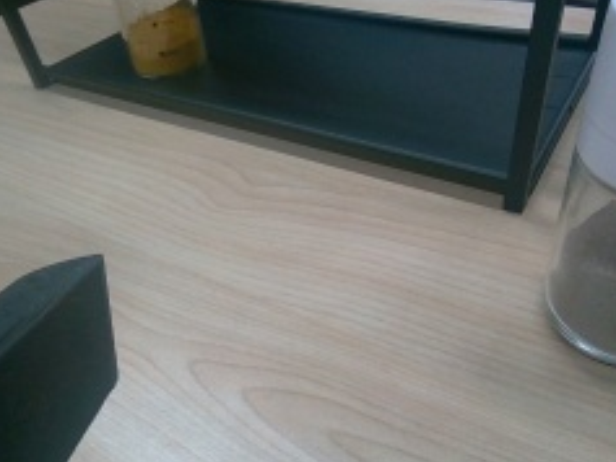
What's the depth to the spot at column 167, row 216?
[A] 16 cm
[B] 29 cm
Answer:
[B] 29 cm
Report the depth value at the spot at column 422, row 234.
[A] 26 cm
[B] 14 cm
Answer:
[A] 26 cm
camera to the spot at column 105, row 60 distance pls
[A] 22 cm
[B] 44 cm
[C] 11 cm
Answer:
[B] 44 cm
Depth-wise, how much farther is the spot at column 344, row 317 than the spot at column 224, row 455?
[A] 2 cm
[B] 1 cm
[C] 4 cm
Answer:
[C] 4 cm
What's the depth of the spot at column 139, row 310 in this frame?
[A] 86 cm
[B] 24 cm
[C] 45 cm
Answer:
[B] 24 cm
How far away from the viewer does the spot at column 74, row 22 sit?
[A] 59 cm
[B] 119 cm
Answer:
[A] 59 cm
